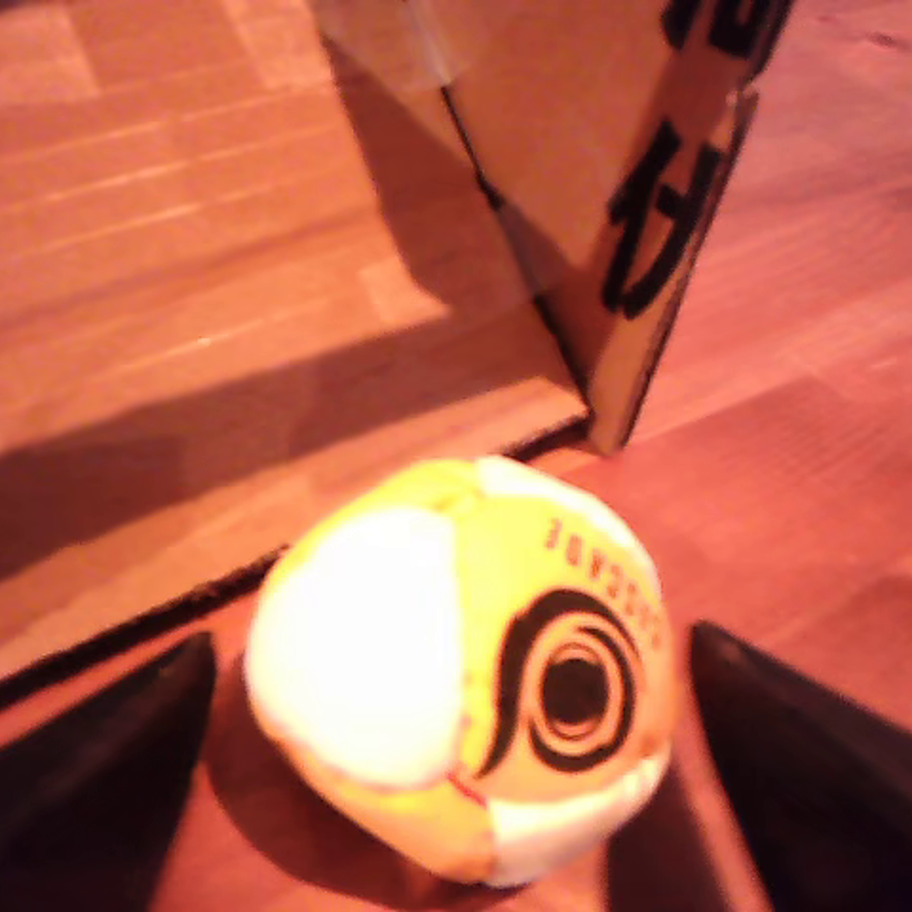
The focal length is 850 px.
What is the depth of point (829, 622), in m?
0.16
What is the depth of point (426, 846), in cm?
10.6
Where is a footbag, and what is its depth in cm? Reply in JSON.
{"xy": [462, 667], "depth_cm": 10.5}
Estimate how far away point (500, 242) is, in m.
0.19
